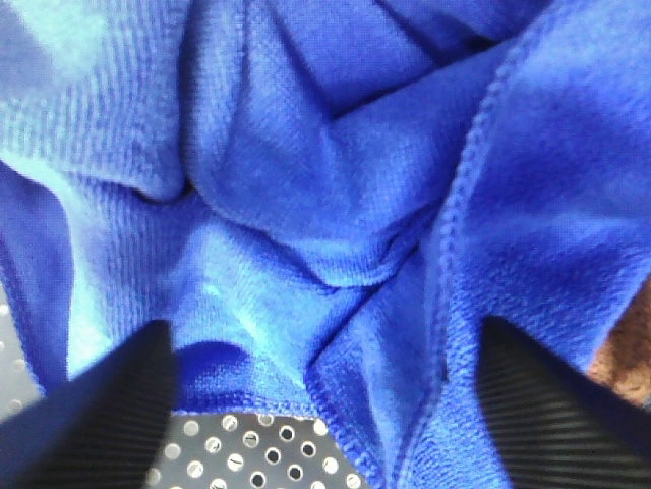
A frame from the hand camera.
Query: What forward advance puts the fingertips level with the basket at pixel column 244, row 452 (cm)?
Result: 4.3
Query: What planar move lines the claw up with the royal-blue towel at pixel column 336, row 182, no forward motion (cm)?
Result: right 0.3, then up 4.1
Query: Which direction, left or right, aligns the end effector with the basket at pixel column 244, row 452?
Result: left
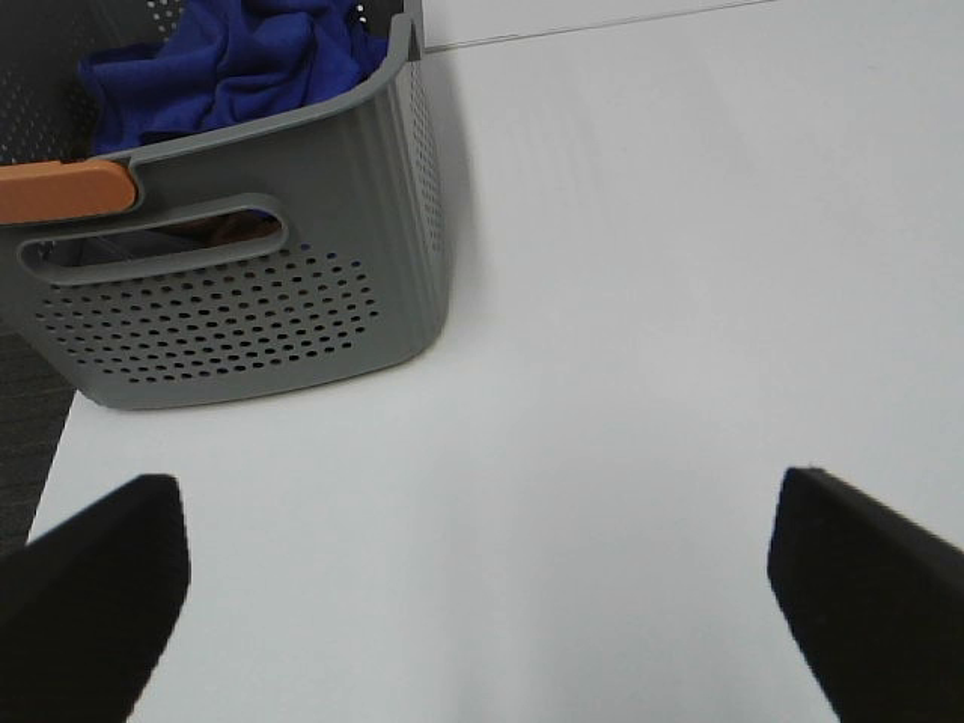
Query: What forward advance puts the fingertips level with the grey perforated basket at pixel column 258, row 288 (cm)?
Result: 25.8
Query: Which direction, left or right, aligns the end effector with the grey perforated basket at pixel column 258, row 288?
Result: left
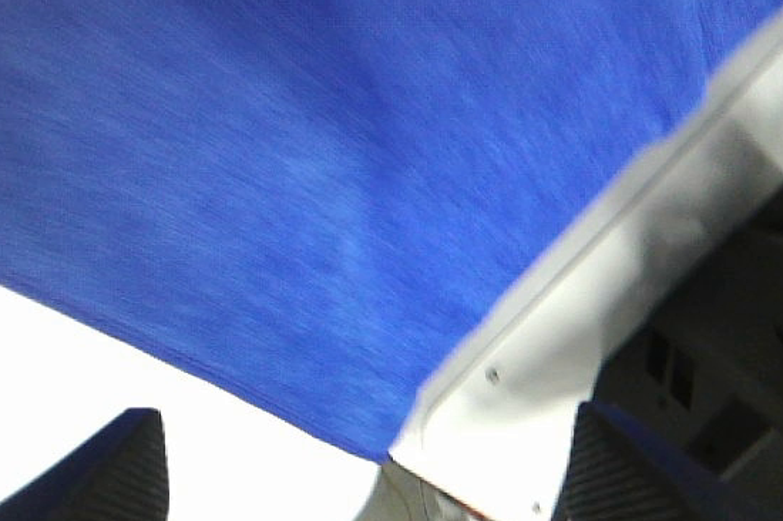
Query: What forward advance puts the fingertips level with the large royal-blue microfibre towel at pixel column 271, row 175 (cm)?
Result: 8.5
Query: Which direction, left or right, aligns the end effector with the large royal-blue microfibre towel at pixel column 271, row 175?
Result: left
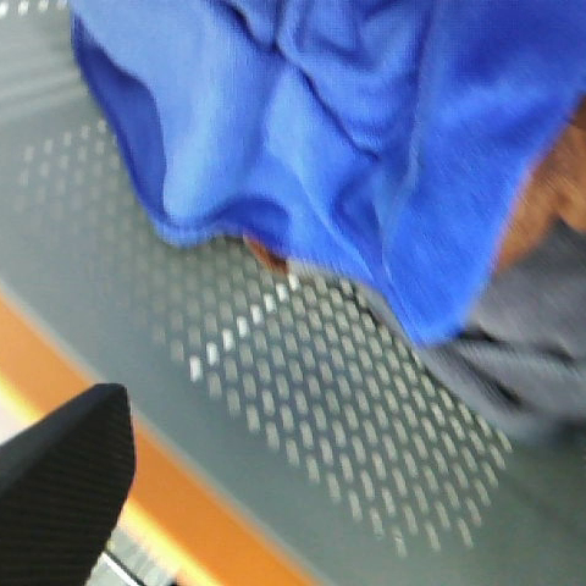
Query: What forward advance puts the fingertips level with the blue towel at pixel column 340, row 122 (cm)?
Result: 13.8
